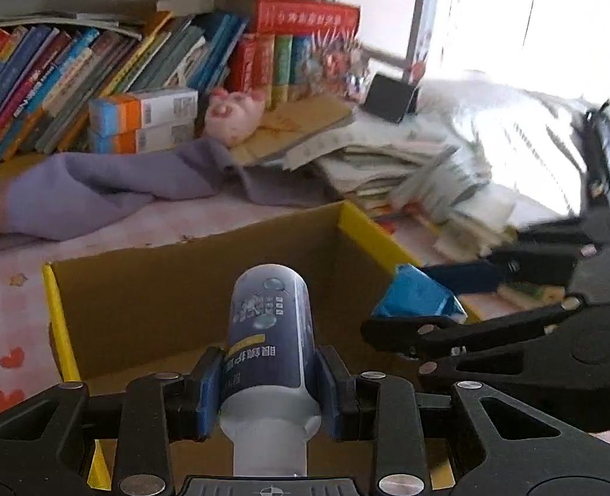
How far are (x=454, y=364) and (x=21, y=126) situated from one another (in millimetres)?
610

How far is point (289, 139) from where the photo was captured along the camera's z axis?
0.610 m

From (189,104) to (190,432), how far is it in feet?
1.878

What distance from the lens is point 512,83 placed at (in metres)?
1.438

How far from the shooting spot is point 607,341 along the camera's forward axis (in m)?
0.118

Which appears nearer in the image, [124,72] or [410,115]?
[124,72]

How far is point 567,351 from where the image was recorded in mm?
123

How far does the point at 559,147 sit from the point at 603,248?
1440 mm

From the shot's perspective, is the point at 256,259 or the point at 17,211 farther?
the point at 17,211

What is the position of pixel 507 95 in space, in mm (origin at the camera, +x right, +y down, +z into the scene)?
(649, -480, 1243)

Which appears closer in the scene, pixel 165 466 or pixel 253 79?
pixel 165 466

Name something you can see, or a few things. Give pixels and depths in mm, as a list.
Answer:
- purple cloth (83, 196): 480 mm
- dark blue bottle (270, 338): 136 mm
- open cardboard box (154, 279): 290 mm
- pink pig toy (234, 116): 590 mm

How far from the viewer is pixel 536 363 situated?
0.412ft

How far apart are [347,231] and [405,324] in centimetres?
16.9

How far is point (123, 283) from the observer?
0.904 ft

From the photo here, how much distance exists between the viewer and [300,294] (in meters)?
0.158

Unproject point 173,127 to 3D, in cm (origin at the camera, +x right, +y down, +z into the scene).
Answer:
(-18.5, -17.2, 59.2)

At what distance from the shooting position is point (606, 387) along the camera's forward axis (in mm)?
104
